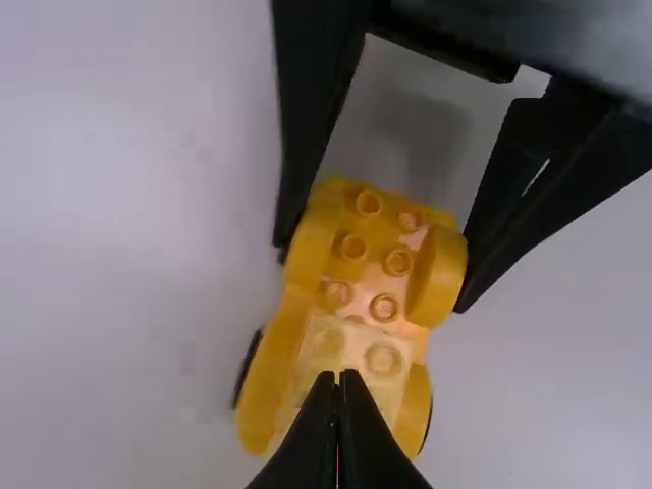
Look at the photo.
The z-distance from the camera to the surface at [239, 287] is 151 mm.
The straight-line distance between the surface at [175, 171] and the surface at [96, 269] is 47 mm.
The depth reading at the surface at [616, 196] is 176 mm.
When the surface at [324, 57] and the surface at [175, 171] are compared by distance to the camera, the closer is the surface at [324, 57].
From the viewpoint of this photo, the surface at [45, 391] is 139 mm away.
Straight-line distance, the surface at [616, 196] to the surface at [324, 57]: 153 mm.
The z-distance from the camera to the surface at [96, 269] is 147 mm.
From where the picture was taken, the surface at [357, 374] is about 87 mm away.
